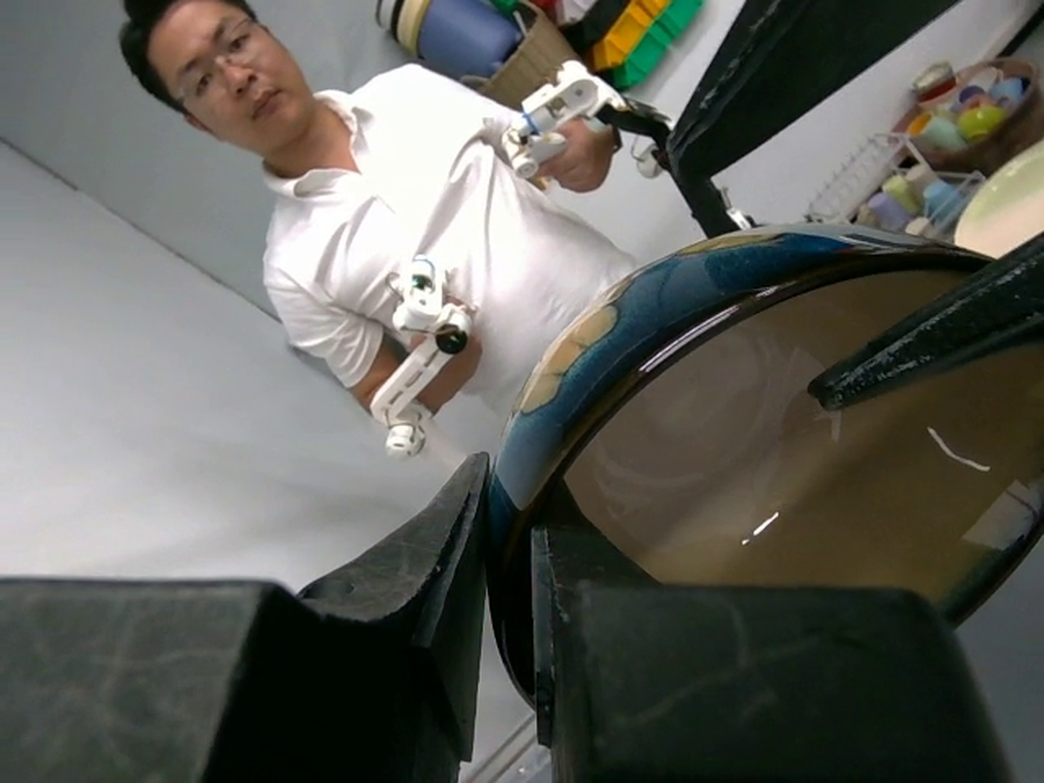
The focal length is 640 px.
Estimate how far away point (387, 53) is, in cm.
191.1
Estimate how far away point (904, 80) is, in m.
2.02
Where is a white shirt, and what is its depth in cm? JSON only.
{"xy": [433, 191], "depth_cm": 91.3}
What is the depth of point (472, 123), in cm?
94.4
